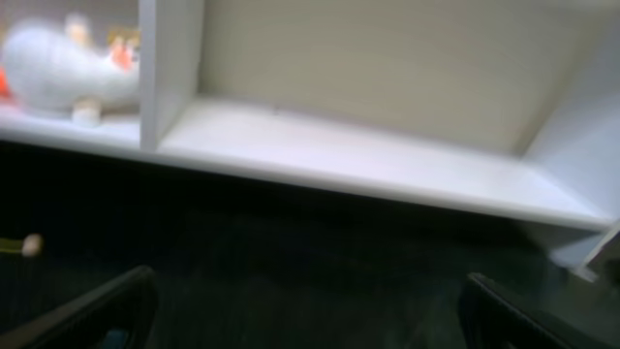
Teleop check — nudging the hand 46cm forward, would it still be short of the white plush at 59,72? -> No.
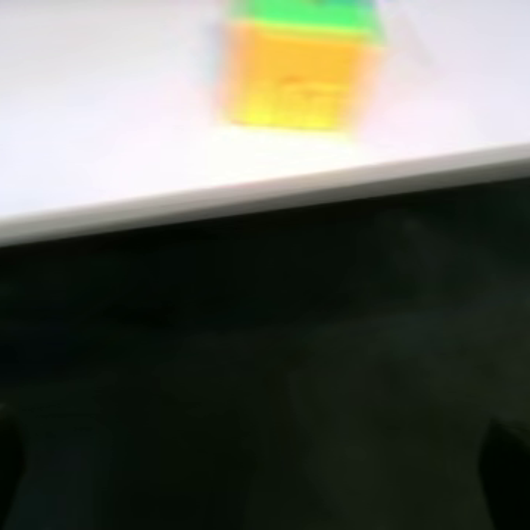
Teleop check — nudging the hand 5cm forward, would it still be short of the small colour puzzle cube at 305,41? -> Yes.
